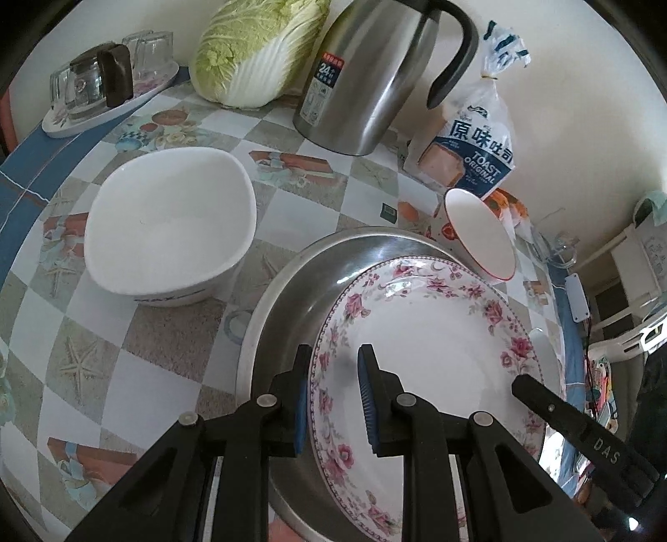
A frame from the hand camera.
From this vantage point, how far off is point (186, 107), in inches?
9.5 in from the camera.
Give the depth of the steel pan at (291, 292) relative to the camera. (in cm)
Close to 13.6 cm.
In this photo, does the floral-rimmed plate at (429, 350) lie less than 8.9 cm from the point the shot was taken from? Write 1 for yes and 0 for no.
0
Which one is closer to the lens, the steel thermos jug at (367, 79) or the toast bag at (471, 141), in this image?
The nearer one is the steel thermos jug.
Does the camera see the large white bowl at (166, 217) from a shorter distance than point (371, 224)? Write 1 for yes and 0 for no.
1
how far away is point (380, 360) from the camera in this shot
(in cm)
The depth is 14.0 cm.
